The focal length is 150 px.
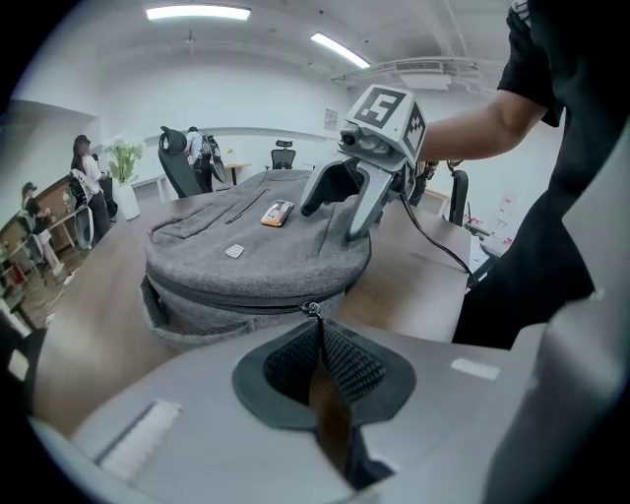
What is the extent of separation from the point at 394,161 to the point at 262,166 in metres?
3.535

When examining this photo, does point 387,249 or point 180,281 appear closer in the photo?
point 180,281

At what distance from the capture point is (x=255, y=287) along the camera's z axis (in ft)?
0.432

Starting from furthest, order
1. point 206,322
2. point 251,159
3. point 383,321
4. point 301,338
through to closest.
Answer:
point 251,159 > point 383,321 > point 206,322 > point 301,338

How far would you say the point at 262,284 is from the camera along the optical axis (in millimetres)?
134

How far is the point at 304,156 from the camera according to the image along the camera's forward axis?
3381mm

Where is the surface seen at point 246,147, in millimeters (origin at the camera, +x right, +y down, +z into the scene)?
(-1455, -2080, 2540)

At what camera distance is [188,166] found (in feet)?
2.511

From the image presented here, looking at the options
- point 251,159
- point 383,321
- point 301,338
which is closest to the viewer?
point 301,338

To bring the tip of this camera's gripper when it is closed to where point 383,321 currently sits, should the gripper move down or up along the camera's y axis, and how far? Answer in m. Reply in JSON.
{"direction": "down", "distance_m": 0.028}

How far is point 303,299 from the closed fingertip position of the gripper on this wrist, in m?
0.033

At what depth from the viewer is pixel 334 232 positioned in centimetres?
21.8

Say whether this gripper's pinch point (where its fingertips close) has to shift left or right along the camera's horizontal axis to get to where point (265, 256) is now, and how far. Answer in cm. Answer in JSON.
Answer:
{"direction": "left", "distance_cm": 7.1}

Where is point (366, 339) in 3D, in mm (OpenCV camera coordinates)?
(28, 52, 74)

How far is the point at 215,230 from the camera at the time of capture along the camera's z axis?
21.3 centimetres

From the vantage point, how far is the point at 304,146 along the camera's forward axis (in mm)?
3248

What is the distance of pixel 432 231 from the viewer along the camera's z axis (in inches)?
14.34

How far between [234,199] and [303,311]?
0.289 metres

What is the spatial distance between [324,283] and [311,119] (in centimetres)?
421.0

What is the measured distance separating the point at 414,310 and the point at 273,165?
332.6 cm

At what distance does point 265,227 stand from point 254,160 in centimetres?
339.3

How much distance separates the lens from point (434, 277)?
212 millimetres

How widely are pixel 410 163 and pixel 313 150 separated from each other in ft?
13.407

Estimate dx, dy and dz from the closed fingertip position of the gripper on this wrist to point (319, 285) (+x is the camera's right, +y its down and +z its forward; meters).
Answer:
(-0.006, -0.017, 0.031)

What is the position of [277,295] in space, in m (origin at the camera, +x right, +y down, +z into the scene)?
(-0.037, 0.045, 0.132)

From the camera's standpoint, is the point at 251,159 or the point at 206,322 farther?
the point at 251,159

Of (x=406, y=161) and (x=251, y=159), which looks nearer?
(x=406, y=161)
